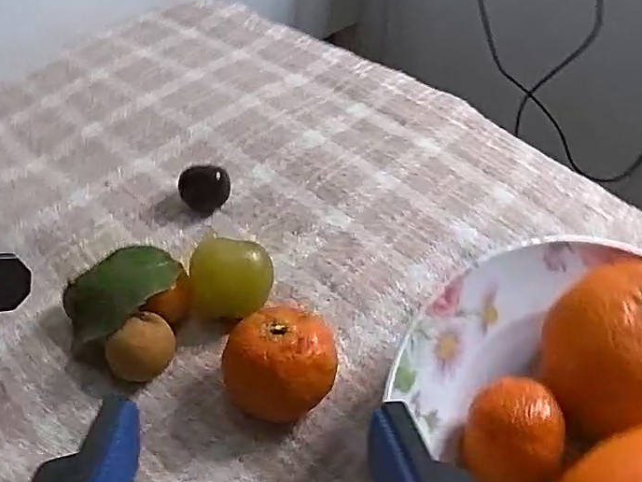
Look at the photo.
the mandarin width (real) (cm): 4
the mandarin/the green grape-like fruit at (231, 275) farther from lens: green grape-like fruit
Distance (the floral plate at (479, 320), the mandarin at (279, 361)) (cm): 7
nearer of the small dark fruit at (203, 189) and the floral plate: floral plate
